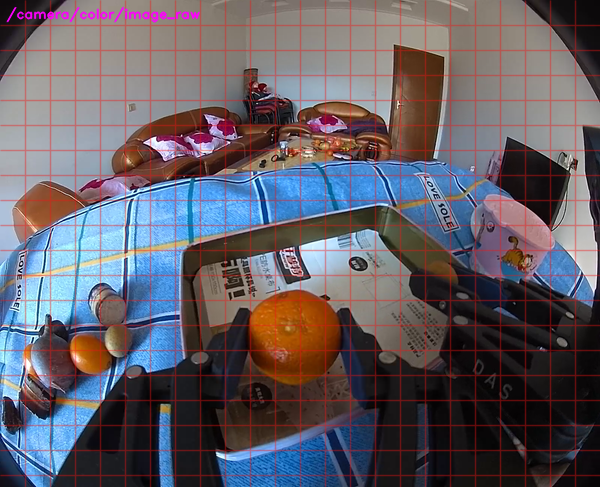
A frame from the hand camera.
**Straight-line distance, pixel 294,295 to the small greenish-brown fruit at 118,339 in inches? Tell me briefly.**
~5.6 inches

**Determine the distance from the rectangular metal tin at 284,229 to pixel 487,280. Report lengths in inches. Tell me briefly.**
I get 6.5 inches.

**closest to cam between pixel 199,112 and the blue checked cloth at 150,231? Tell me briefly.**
The blue checked cloth at 150,231 is in front.

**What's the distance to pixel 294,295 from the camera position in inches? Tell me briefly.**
Estimated at 4.2 inches.

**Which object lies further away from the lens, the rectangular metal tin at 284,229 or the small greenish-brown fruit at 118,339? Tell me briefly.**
I think the rectangular metal tin.

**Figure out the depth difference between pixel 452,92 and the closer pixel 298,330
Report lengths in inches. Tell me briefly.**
By about 85.2 inches.

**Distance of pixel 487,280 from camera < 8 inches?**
Yes.

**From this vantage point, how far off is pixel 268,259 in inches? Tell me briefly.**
About 8.2 inches from the camera.

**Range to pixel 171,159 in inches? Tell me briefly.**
64.9 inches from the camera.

